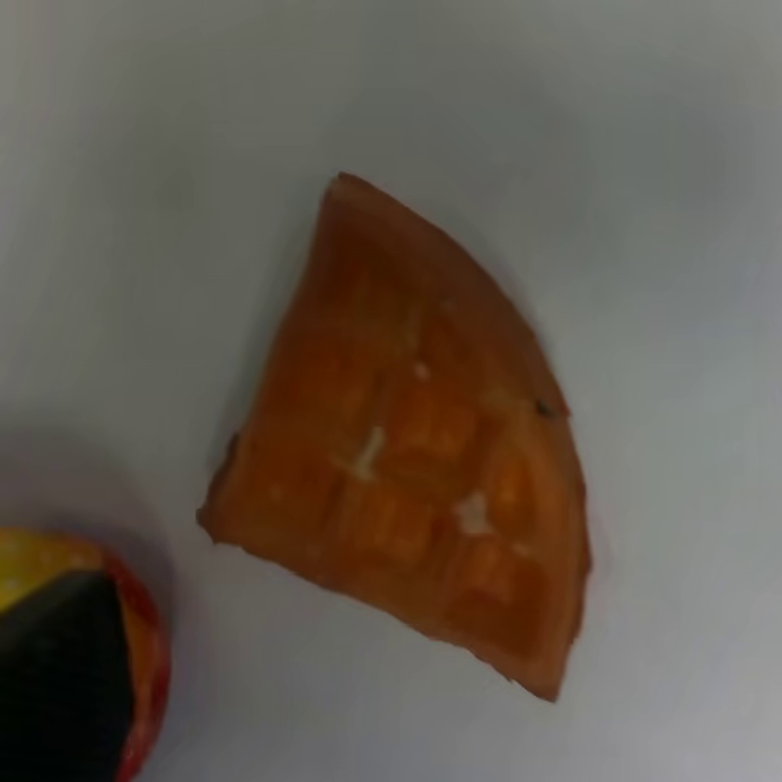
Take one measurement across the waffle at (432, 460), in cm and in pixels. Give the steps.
Actual size ~ 6.6 cm
Opposite edges: (365, 602), (509, 302)
Size in the image = sqrt((509 - 365)**2 + (602 - 302)**2) = 333 px
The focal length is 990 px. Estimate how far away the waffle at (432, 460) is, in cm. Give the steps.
Distance = focal length * actual size / size in the image = 990 * 6.6 / 333 = 19.6 cm
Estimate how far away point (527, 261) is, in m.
0.219
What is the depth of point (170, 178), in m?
0.223
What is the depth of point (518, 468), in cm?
18.3
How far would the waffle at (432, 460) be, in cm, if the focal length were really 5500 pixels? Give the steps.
Distance = focal length * actual size / size in the image = 5500 * 6.6 / 333 = 109.0 cm
